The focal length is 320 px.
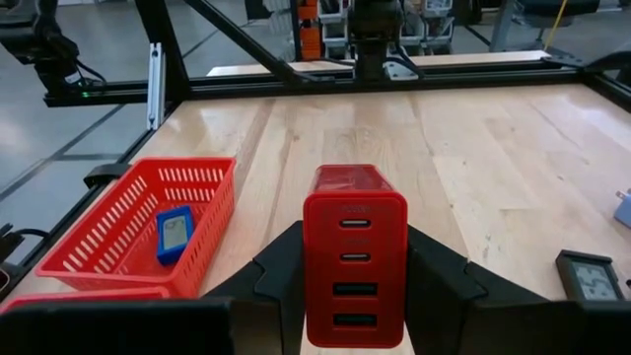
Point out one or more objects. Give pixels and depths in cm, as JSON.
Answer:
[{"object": "red charger block", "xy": [355, 251], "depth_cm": 8.4}]

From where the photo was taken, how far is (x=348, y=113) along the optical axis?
0.52 m

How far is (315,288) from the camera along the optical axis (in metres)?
0.09

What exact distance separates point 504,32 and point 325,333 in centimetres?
276.3

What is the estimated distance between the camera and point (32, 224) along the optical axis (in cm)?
154.7

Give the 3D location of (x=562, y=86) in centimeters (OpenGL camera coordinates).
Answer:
(42.0, 15.9, -54.1)

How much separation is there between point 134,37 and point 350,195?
4298 millimetres

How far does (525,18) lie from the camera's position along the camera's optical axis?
2436 mm

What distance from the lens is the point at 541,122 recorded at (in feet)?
1.49

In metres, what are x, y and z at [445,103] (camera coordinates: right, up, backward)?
(0.210, 0.125, -0.522)

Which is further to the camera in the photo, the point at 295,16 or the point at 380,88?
the point at 295,16

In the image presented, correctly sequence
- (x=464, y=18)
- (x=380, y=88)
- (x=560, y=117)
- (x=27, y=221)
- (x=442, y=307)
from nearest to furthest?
1. (x=442, y=307)
2. (x=560, y=117)
3. (x=380, y=88)
4. (x=27, y=221)
5. (x=464, y=18)

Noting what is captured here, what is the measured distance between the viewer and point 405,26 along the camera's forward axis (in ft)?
6.78

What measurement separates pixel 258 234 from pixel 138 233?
12.6 centimetres

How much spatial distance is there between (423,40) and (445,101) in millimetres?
1714

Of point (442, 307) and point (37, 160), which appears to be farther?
point (37, 160)

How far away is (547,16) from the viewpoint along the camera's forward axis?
233.5 centimetres

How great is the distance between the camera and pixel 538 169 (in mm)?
374
